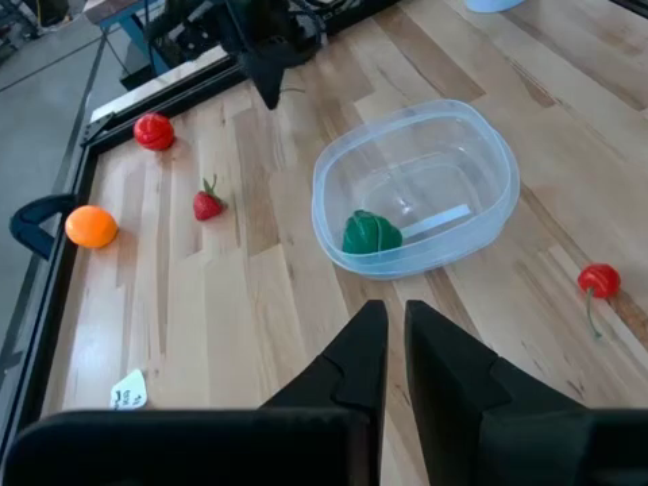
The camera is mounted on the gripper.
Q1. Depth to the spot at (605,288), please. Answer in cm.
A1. 27.3 centimetres.

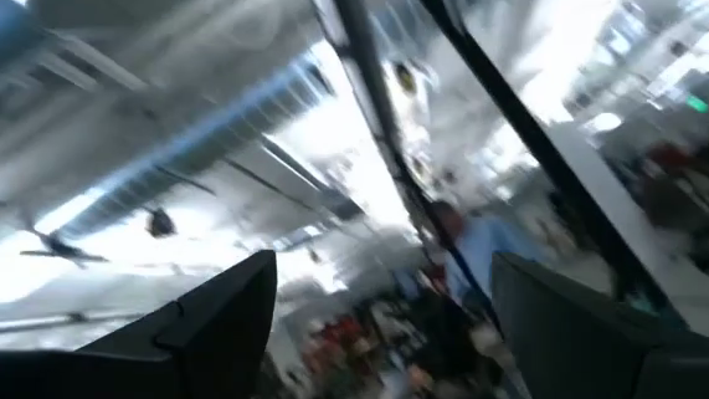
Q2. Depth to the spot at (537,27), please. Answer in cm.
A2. 310.8 centimetres.

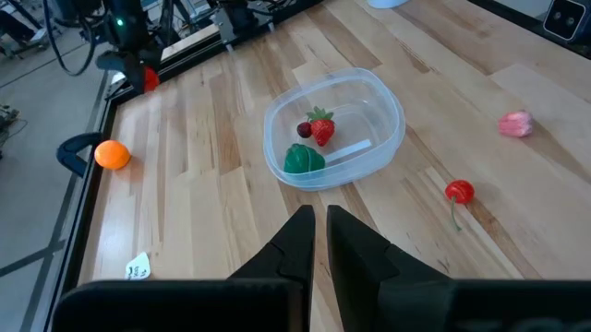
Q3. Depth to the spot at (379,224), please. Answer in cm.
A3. 31.6 centimetres.

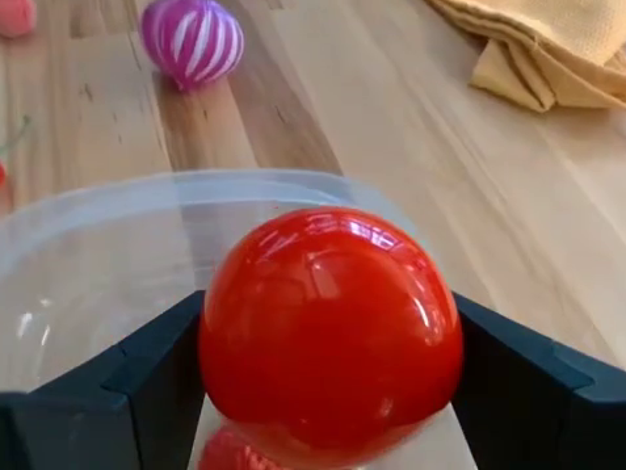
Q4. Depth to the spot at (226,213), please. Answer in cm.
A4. 20.3 centimetres.

